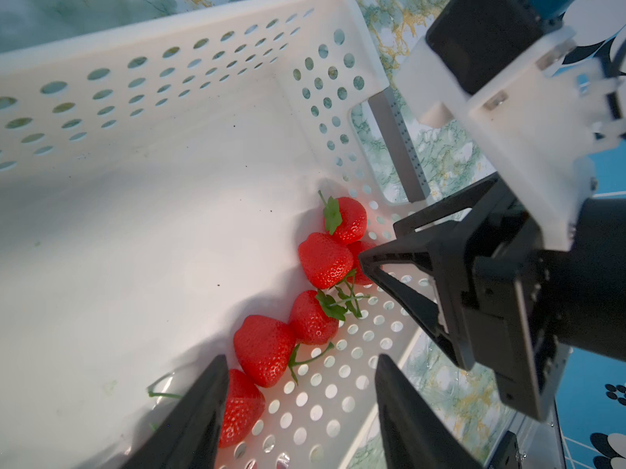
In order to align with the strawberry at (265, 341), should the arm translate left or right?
The strawberry at (265, 341)? left.
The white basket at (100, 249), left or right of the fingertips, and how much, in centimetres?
11.2 cm to the left or so.
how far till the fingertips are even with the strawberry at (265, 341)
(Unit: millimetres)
Something like 65 mm.
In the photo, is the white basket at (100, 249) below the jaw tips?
No.
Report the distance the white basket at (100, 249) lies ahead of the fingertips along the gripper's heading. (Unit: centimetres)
Something like 6.5 cm.
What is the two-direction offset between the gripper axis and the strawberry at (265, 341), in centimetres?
Move 2.1 cm to the left and 6.2 cm down.
